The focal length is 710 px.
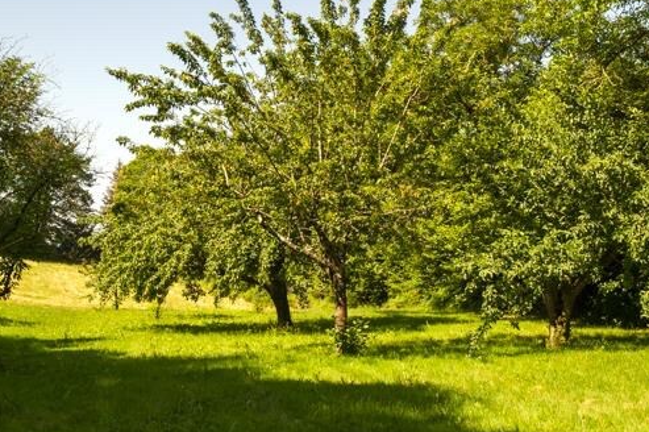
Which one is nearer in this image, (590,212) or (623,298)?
(590,212)

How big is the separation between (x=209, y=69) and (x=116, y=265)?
13138 mm

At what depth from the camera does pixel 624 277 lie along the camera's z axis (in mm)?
22090

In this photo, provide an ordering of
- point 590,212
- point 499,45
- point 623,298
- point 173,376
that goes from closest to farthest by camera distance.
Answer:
point 173,376 → point 590,212 → point 623,298 → point 499,45

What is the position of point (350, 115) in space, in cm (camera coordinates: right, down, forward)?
(70, -282, 1916)

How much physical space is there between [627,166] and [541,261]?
12.5ft

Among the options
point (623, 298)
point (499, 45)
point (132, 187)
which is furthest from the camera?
point (499, 45)

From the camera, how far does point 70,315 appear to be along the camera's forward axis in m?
35.9

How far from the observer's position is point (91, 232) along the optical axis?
28915mm

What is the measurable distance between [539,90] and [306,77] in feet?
36.6

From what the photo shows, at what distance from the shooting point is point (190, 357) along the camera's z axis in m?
19.7

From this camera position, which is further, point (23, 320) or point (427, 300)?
point (427, 300)

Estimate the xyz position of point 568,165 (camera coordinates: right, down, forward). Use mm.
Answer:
(6911, -1538, 20337)

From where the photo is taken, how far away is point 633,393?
1462cm

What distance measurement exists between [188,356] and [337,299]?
14.3 ft

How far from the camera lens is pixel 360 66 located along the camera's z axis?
1898 centimetres

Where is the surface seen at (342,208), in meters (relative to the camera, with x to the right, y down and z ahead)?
(0.47, -0.28, 19.23)

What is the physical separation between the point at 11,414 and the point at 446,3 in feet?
117

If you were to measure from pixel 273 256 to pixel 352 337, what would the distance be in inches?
283

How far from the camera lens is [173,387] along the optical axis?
48.9ft

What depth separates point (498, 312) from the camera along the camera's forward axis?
2097 centimetres

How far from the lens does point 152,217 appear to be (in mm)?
23521

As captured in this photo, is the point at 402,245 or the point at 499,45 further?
the point at 499,45
